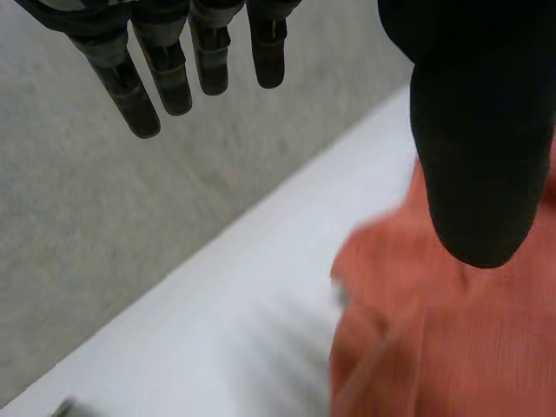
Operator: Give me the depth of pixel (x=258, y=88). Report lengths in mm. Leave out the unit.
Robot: 743
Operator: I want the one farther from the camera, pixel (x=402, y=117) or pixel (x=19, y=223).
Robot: pixel (x=402, y=117)
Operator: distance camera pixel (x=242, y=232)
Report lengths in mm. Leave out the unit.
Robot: 664
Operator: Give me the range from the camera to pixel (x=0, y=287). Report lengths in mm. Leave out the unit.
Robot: 570
